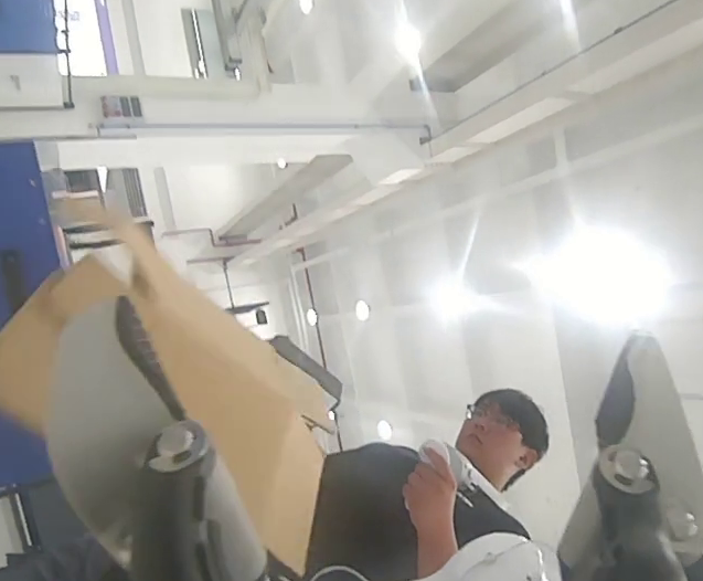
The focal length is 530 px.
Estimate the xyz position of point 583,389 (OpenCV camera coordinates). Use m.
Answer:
(2.371, 1.005, 5.132)

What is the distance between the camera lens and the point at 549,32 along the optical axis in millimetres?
5435

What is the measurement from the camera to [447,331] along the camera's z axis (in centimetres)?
712.3

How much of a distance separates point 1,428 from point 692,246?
473.6 centimetres

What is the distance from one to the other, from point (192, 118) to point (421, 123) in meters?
3.052

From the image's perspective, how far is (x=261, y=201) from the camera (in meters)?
8.968

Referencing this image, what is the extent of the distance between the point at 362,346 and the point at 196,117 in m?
4.147

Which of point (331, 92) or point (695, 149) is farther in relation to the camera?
point (331, 92)

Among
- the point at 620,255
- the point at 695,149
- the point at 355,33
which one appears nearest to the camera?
the point at 695,149

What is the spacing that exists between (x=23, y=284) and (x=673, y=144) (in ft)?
16.117

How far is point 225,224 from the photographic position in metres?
9.170

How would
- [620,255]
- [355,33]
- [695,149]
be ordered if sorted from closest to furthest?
[695,149] → [620,255] → [355,33]

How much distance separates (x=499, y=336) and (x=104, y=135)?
5.272 metres

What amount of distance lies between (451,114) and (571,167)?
8.261 ft

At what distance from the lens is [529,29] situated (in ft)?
18.528

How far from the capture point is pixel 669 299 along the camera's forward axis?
4267 millimetres

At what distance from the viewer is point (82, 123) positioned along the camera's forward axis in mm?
6599

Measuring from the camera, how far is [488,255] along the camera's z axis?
651.5 centimetres

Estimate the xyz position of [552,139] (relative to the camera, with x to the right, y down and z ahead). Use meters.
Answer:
(2.220, -1.676, 5.749)

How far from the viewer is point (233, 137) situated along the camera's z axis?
7243mm

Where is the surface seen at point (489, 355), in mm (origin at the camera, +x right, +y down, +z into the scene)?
(1716, 799, 6424)

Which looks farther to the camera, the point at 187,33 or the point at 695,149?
the point at 187,33
